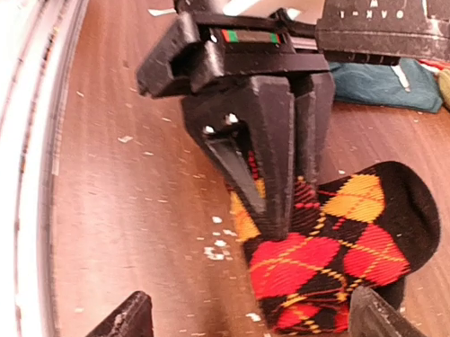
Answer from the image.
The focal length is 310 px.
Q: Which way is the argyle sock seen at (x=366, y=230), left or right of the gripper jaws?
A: right
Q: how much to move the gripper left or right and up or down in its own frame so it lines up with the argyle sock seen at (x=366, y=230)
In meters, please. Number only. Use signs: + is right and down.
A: (0.069, 0.028)
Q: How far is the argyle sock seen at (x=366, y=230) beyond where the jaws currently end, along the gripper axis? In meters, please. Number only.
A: 0.073
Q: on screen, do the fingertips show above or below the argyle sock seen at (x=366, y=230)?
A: below
